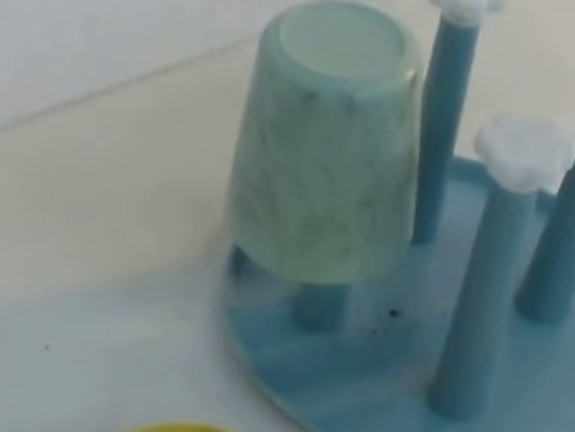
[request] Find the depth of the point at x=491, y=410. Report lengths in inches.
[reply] 18.6 in
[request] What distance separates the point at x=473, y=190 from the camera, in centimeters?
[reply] 57.4 cm
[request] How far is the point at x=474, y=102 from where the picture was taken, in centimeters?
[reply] 63.1 cm
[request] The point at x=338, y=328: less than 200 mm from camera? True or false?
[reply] False
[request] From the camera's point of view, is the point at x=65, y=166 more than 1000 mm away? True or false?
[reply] False
